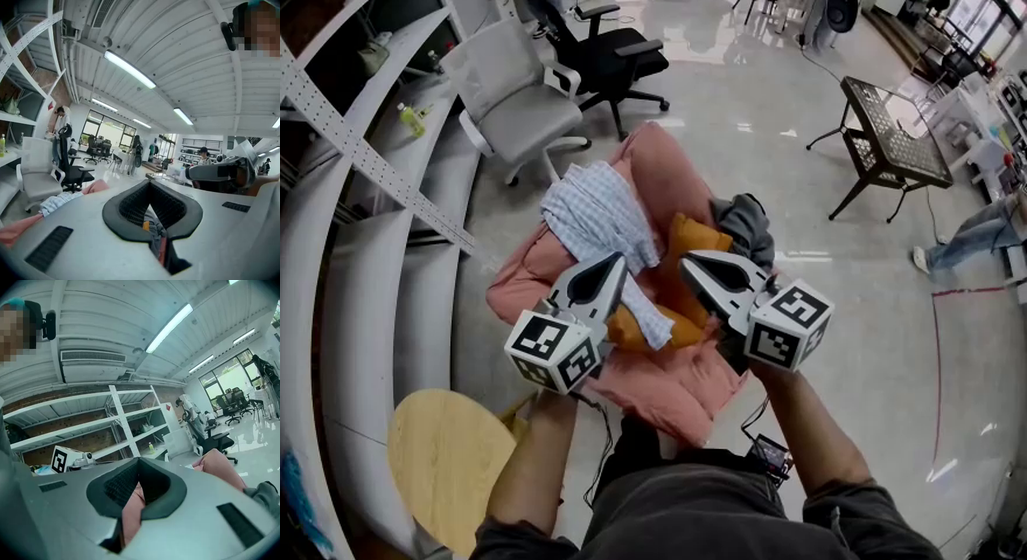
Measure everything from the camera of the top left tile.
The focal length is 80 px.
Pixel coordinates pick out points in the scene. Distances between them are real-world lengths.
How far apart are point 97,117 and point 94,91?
246.1 centimetres

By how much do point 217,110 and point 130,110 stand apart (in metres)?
3.706

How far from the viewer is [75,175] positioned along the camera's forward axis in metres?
1.103

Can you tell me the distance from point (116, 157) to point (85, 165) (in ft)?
4.104

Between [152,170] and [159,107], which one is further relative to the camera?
[152,170]

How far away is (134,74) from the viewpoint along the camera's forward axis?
1486 millimetres

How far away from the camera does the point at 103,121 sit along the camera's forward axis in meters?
5.361

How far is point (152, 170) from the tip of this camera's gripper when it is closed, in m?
5.201

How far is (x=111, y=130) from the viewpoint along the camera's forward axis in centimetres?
567.7

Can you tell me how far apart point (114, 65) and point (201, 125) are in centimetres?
436.1

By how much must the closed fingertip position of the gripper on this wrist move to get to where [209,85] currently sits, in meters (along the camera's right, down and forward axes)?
(1.662, -1.406, 1.290)

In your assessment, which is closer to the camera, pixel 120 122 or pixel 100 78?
pixel 100 78

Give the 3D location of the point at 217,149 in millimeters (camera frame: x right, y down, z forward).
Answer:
(3373, 433, 2746)

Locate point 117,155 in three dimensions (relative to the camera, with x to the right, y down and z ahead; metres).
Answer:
(-0.962, 0.650, 3.523)

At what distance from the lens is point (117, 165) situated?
3.618 m

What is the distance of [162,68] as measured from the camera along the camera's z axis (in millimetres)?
1506

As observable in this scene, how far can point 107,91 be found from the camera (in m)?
3.107

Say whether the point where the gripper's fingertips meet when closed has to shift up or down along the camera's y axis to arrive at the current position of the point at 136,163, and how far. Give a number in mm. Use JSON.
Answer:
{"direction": "down", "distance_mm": 842}

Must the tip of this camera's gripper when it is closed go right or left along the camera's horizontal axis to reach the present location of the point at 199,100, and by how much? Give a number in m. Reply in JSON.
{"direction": "right", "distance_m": 1.801}

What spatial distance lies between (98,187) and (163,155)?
16.173ft

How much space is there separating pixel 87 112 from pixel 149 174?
5.246m

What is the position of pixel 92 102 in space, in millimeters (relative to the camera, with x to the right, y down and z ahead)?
(-3044, -2365, 4698)

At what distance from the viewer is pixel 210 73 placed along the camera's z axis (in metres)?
1.110

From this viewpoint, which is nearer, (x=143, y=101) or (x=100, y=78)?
(x=100, y=78)

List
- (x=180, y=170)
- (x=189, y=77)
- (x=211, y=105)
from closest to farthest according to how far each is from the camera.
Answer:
(x=189, y=77) < (x=211, y=105) < (x=180, y=170)

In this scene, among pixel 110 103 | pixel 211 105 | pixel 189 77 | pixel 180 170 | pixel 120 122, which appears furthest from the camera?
pixel 120 122

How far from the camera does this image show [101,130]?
5348 mm
